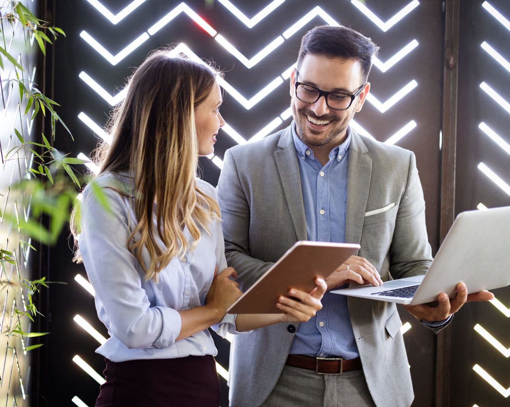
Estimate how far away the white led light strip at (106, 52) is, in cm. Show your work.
Edges: (80, 35), (149, 37)
True span ≈ 32.2 cm
Apparent span = √((149 − 80)² + (37 − 35)²) = 69 px
Focal length ≈ 460 px
Depth = focal length × true span / apparent span = 460 × 32.2 / 69 = 214.7 cm
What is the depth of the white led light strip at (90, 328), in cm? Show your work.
Edges: (74, 316), (105, 342)
True span ≈ 18.9 cm
Apparent span = √((105 − 74)² + (342 − 316)²) = 40 px
Depth = focal length × true span / apparent span = 460 × 18.9 / 40 = 217.3 cm
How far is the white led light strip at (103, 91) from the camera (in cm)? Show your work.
Edges: (78, 76), (126, 93)
True span ≈ 23.5 cm
Apparent span = √((126 − 78)² + (93 − 76)²) = 51 px
Depth = focal length × true span / apparent span = 460 × 23.5 / 51 = 212.0 cm
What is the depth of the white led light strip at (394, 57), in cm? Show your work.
Edges: (373, 64), (418, 44)
True span ≈ 25.1 cm
Apparent span = √((418 − 373)² + (64 − 44)²) = 49 px
Depth = focal length × true span / apparent span = 460 × 25.1 / 49 = 235.6 cm
